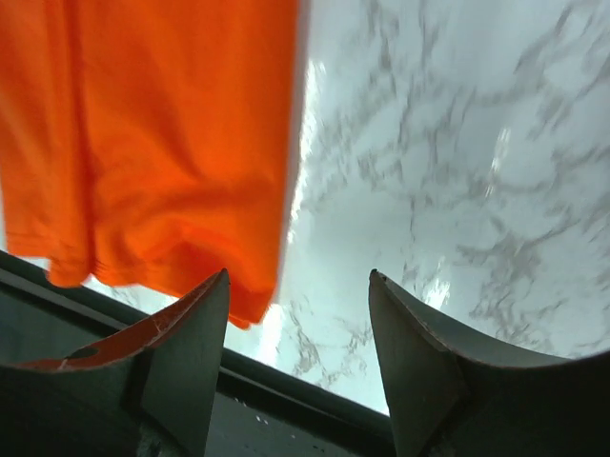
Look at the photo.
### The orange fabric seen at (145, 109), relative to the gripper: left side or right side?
From what I can see, left.

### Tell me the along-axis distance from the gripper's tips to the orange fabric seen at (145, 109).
Looks like 9.1 cm.

